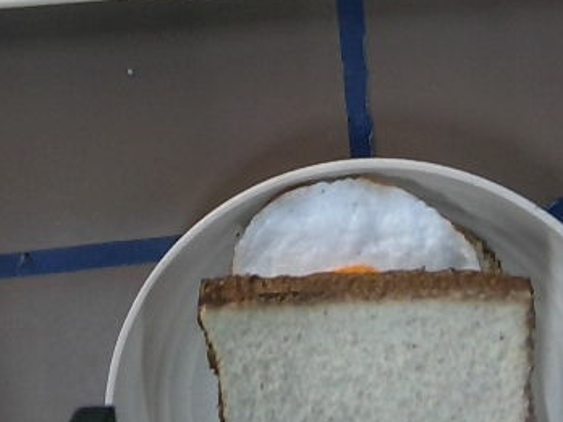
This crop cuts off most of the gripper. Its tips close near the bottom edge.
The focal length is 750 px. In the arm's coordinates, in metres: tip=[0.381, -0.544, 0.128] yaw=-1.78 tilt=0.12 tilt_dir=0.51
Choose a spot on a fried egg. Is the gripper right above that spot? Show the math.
Fried egg: pixel (356, 223)
Where the gripper would land: (344, 319)
Offset right in the image ≈ 0.005 m
Offset up in the image ≈ 0.029 m
Image right, in the arm's axes = (cos(yaw), sin(yaw)) = (cos(-1.78), sin(-1.78)) = (-0.208, -0.978)
Image up, in the arm's axes = (-sin(yaw), cos(yaw)) = (0.978, -0.208)
Move = offset right × image right + offset up × image up = 0.005 × (-0.208, -0.978) + 0.029 × (0.978, -0.208) = (0.027, -0.011) m
New position = tip + move = (0.381, -0.544) + (0.027, -0.011) = (0.408, -0.555) m
Length of the move = √(0.027² + (-0.011)²) = 0.029 m
Lined up (within 0.02 m)? 0.029 ≥ 0.02, so no
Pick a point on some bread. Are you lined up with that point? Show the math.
Bread: pixel (374, 405)
Where the gripper would land: (344, 319)
Offset right in the image ≈ 0.010 m
Offset up in the image ≈ -0.031 m
Image right, in the arm's axes = (cos(yaw), sin(yaw)) = (cos(-1.78), sin(-1.78)) = (-0.208, -0.978)
Image up, in the arm's axes = (-sin(yaw), cos(yaw)) = (0.978, -0.208)
Move = offset right × image right + offset up × image up = 0.010 × (-0.208, -0.978) + (-0.031) × (0.978, -0.208) = (-0.032, -0.003) m
New position = tip + move = (0.381, -0.544) + (-0.032, -0.003) = (0.349, -0.547) m
Length of the move = √((-0.032)² + (-0.003)²) = 0.032 m
Lined up (within 0.02 m)? 0.032 ≥ 0.02, so no
